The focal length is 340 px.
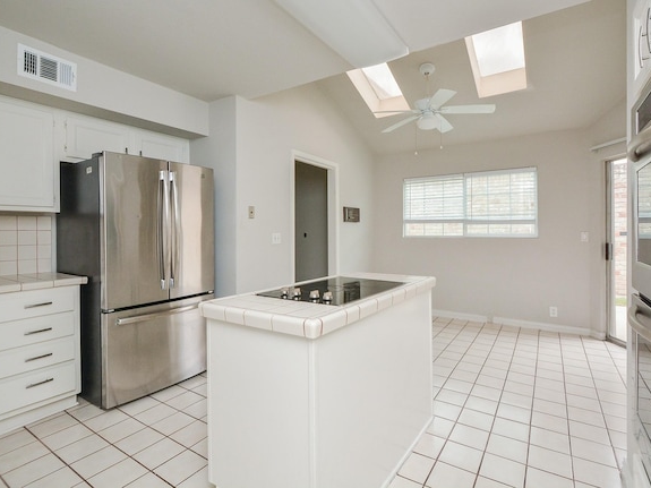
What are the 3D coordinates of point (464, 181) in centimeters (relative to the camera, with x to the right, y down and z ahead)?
(196, -88, 478)

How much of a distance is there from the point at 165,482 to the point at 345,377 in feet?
3.70

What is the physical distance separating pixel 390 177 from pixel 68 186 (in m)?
4.11

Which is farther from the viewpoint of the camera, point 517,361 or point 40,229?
point 517,361

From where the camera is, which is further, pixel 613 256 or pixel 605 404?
pixel 613 256

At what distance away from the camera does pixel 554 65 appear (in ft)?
10.6

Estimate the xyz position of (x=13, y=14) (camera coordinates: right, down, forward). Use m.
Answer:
(-1.84, -1.36, 2.05)

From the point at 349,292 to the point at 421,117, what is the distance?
196 centimetres

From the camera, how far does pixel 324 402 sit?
4.22 feet

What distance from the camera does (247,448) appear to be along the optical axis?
1453mm

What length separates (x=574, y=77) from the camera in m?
3.32

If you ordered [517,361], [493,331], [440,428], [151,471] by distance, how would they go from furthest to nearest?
[493,331] → [517,361] → [440,428] → [151,471]

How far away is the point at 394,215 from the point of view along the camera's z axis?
17.7 feet

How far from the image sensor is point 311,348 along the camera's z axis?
1.24m

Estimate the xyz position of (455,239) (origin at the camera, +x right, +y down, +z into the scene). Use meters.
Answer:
(1.86, -0.06, 4.85)

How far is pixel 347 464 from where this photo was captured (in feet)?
4.60

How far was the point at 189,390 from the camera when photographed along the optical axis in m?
2.79

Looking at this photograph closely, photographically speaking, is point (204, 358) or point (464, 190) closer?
point (204, 358)

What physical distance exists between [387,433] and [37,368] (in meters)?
2.31

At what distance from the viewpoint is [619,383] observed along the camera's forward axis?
2.75 meters

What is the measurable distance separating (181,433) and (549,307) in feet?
14.0

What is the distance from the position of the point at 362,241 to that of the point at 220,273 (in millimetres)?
2525

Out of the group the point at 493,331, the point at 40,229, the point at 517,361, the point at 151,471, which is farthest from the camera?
the point at 493,331
